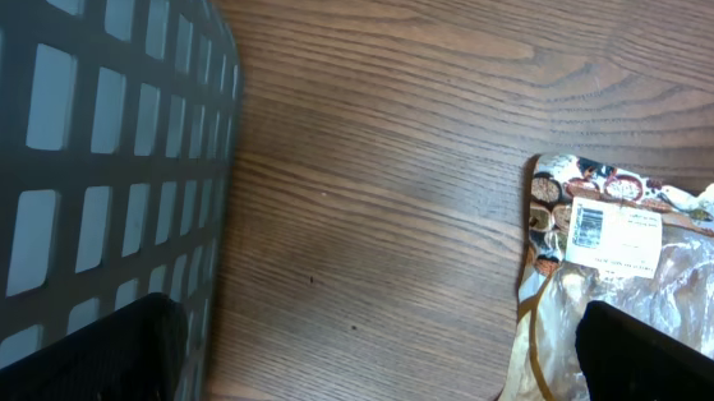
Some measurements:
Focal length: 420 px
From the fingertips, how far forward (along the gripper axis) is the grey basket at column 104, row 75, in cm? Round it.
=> 5
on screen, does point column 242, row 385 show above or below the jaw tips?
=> below
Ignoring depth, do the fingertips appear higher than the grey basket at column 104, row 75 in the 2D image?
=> no
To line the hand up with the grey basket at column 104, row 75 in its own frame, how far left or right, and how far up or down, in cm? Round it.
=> 8 to the left; 4 up
